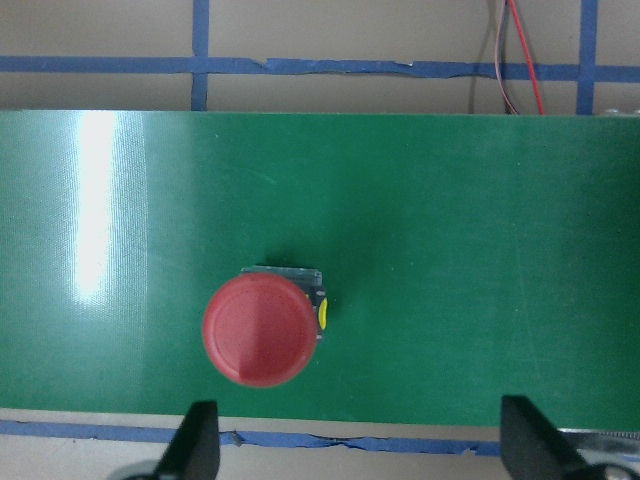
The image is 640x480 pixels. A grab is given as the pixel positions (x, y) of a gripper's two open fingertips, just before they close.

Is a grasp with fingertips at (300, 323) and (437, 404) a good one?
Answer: No

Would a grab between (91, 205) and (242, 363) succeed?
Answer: No

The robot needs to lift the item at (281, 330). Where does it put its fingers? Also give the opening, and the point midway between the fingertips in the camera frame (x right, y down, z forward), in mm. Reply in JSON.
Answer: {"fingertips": [[205, 268], [335, 358]], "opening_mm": 63, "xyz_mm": [-20, 29, 185]}

